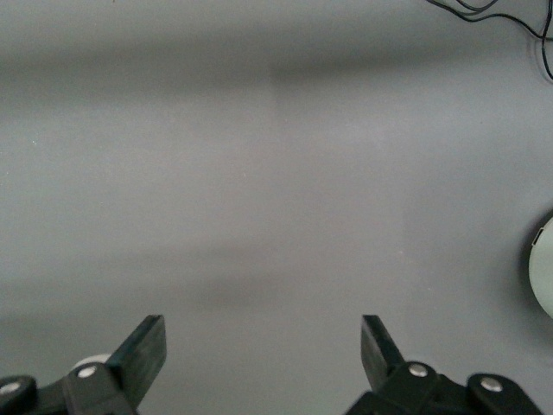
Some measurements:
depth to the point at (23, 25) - 0.58 m.
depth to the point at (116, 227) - 0.63 m.
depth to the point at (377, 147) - 0.56 m.
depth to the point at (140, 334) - 0.13 m.
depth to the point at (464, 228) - 0.58 m.
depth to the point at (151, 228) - 0.62 m.
